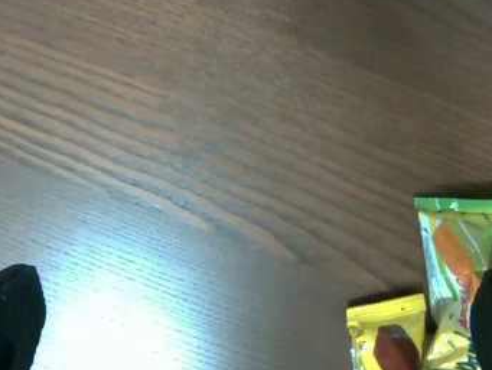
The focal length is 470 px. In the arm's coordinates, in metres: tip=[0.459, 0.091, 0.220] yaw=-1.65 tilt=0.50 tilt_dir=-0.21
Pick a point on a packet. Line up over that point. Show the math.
Packet: pixel (384, 323)
Where the gripper would land: (228, 189)
Error right in the picture ≈ 0.106 m
Error up in the picture ≈ -0.088 m
Picture right, in the arm's axes = (cos(yaw), sin(yaw)) = (cos(-1.65), sin(-1.65)) = (-0.079, -0.997)
Picture up, in the arm's axes = (-sin(yaw), cos(yaw)) = (0.997, -0.079)
Move = error right × picture right + error up × picture up = 0.106 × (-0.079, -0.997) + (-0.088) × (0.997, -0.079) = (-0.096, -0.099) m
New position = tip + move = (0.459, 0.091) + (-0.096, -0.099) = (0.363, -0.008) m
Length of the move = √((-0.096)² + (-0.099)²) = 0.138 m
Lined up already (within 0.02 m)? 0.138 ≥ 0.02, so no
